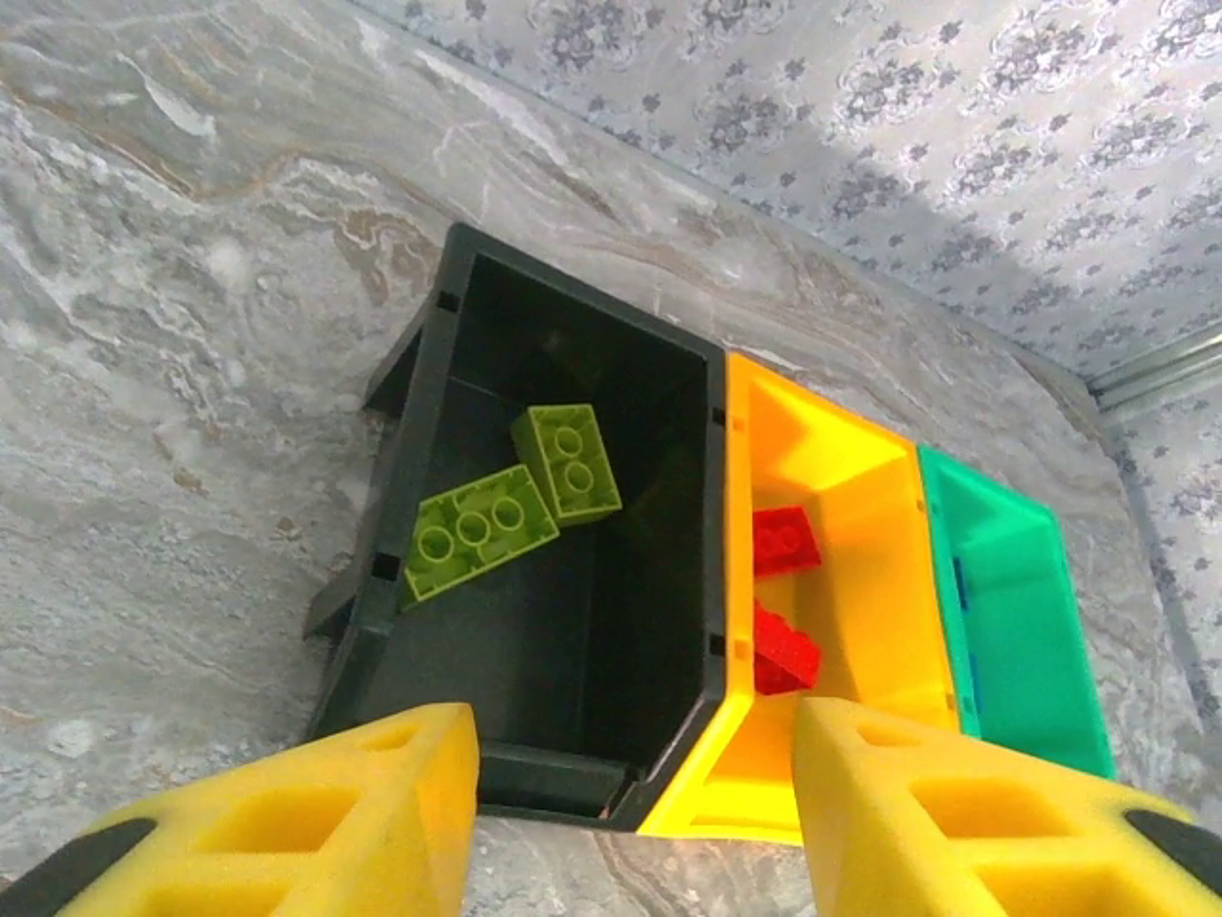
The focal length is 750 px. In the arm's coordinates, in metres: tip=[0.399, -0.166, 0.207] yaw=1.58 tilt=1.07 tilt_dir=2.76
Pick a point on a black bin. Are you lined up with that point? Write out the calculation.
Black bin: at (573, 726)
Where the gripper would land if it went straight down: (282, 812)
Gap right in the image ≈ 0.101 m
Gap up in the image ≈ 0.034 m
Image right, in the arm's axes = (cos(yaw), sin(yaw)) = (cos(1.58), sin(1.58)) = (-0.009, 1.000)
Image up, in the arm's axes = (-sin(yaw), cos(yaw)) = (-1.000, -0.009)
Move = gap right · image right + gap up · image up = 0.101 · (-0.009, 1.000) + 0.034 · (-1.000, -0.009) = (-0.035, 0.101) m
Target = tip + move = (0.399, -0.166) + (-0.035, 0.101) = (0.364, -0.065) m
Length of the move = √((-0.035)² + 0.101²) = 0.107 m
Lined up (within 0.02 m)? 0.107 ≥ 0.02, so no
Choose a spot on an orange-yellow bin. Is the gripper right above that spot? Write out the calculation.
Orange-yellow bin: at (850, 459)
Where the gripper would land if it went straight down: (282, 812)
Gap right in the image ≈ 0.212 m
Gap up in the image ≈ 0.160 m
Image right, in the arm's axes = (cos(yaw), sin(yaw)) = (cos(1.58), sin(1.58)) = (-0.009, 1.000)
Image up, in the arm's axes = (-sin(yaw), cos(yaw)) = (-1.000, -0.009)
Move = gap right · image right + gap up · image up = 0.212 · (-0.009, 1.000) + 0.160 · (-1.000, -0.009) = (-0.162, 0.211) m
Target = tip + move = (0.399, -0.166) + (-0.162, 0.211) = (0.237, 0.045) m
Length of the move = √((-0.162)² + 0.211²) = 0.266 m
Lined up (within 0.02 m)? 0.266 ≥ 0.02, so no
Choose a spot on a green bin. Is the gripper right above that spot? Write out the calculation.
Green bin: at (1022, 631)
Where the gripper would land if it went straight down: (282, 812)
Gap right in the image ≈ 0.349 m
Gap up in the image ≈ 0.099 m
Image right, in the arm's axes = (cos(yaw), sin(yaw)) = (cos(1.58), sin(1.58)) = (-0.009, 1.000)
Image up, in the arm's axes = (-sin(yaw), cos(yaw)) = (-1.000, -0.009)
Move = gap right · image right + gap up · image up = 0.349 · (-0.009, 1.000) + 0.099 · (-1.000, -0.009) = (-0.102, 0.348) m
Target = tip + move = (0.399, -0.166) + (-0.102, 0.348) = (0.297, 0.182) m
Length of the move = √((-0.102)² + 0.348²) = 0.363 m
Lined up (within 0.02 m)? 0.363 ≥ 0.02, so no
